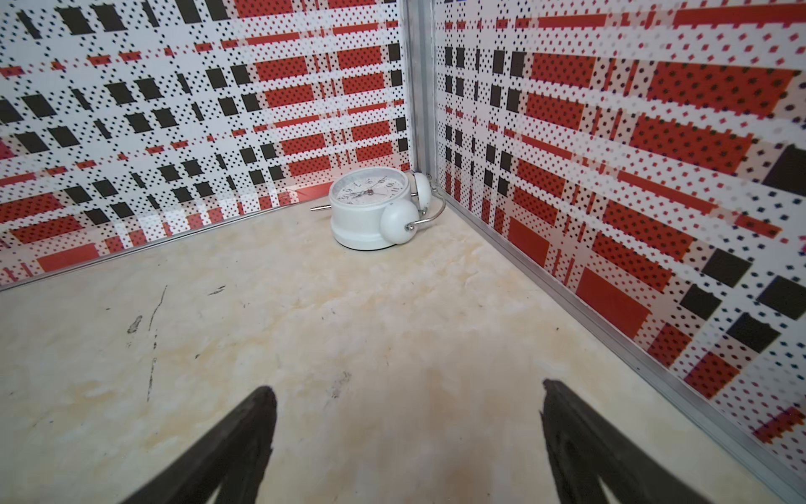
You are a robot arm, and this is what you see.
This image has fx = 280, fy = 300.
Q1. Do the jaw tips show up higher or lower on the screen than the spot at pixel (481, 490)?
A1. higher

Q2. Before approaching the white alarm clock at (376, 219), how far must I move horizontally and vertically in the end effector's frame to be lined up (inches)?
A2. left by 1.4 inches and down by 1.2 inches

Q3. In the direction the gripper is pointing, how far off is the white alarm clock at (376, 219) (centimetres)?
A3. 24.5 centimetres

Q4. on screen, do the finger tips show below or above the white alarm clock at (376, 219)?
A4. below

